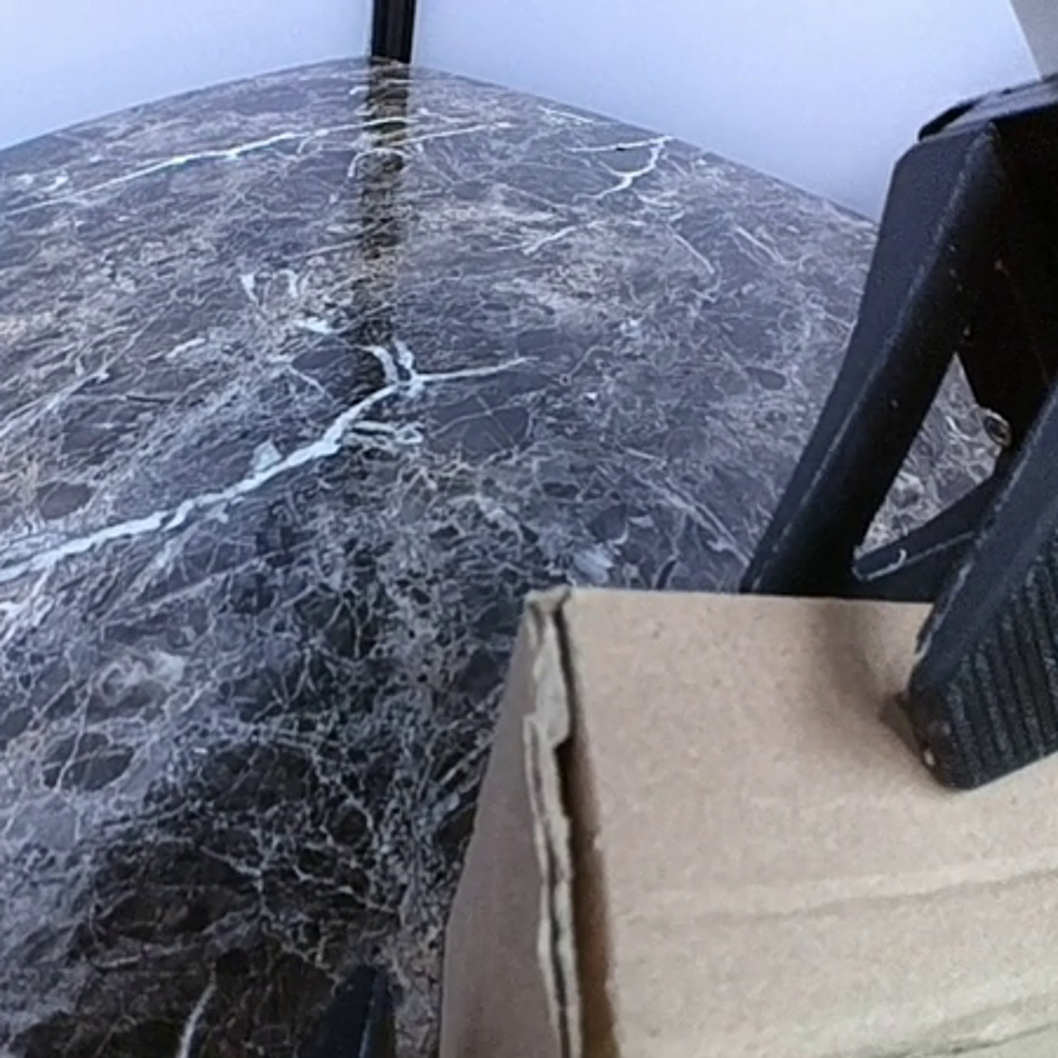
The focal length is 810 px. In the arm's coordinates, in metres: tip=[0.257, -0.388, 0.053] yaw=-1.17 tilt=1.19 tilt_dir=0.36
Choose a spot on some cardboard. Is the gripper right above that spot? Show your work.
Cardboard: pixel (730, 911)
Where the gripper would land: (460, 995)
Offset right in the picture ≈ 0.015 m
Offset up in the picture ≈ -0.006 m, ignoring height (the point only appears above the landing spot because of the viewpoint)
Picture right, in the arm's axes = (cos(yaw), sin(yaw)) = (cos(-1.17), sin(-1.17)) = (0.390, -0.921)
Picture up, in the arm's axes = (-sin(yaw), cos(yaw)) = (0.921, 0.390)
Move = offset right * picture right + offset up * picture up = 0.015 * (0.390, -0.921) + (-0.006) * (0.921, 0.390) = (0.000, -0.016) m
Goal = tip + move = (0.257, -0.388) + (0.000, -0.016) = (0.257, -0.404) m
Length of the move = sqrt(0.000^2 + (-0.016)^2) = 0.016 m
Lined up (within 0.02 m)? 0.016 < 0.02, so yes
